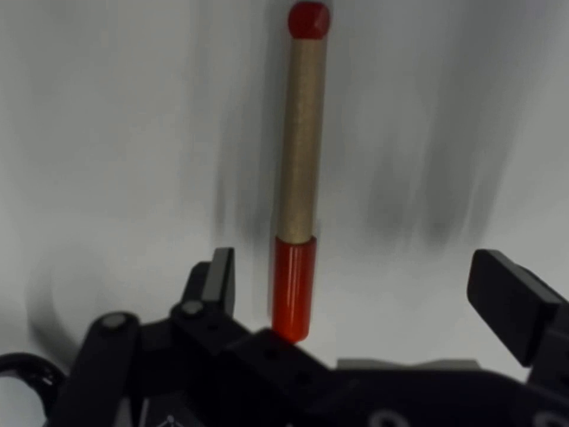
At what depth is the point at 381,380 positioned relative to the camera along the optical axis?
0.091 meters

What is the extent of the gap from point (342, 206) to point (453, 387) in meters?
0.097

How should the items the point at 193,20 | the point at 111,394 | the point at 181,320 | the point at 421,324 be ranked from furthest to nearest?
the point at 421,324 → the point at 193,20 → the point at 181,320 → the point at 111,394

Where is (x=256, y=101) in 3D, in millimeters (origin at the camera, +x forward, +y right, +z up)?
(164, -11, 42)

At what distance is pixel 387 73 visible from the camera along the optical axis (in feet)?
0.529

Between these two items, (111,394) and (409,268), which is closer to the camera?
(111,394)

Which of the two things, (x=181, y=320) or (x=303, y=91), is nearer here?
(x=181, y=320)

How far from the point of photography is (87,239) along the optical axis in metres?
0.183

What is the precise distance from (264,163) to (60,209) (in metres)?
0.088

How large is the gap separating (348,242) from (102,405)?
0.122 meters

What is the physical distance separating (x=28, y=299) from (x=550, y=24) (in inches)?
9.32

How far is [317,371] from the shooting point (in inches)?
3.40

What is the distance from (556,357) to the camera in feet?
0.300

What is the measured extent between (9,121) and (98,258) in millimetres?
65

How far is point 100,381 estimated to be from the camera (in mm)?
88

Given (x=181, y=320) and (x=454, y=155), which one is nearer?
(x=181, y=320)

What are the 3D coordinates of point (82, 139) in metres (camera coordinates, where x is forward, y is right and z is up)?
(0.168, -0.079, 0.029)

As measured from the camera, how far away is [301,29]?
14.7 centimetres

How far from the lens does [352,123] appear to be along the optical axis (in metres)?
0.167

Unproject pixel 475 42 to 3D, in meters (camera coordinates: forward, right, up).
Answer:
(0.158, 0.068, 0.061)

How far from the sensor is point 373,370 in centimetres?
9.6

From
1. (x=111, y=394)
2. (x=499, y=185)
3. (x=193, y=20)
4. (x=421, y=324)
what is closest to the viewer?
(x=111, y=394)

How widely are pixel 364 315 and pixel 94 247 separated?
122mm
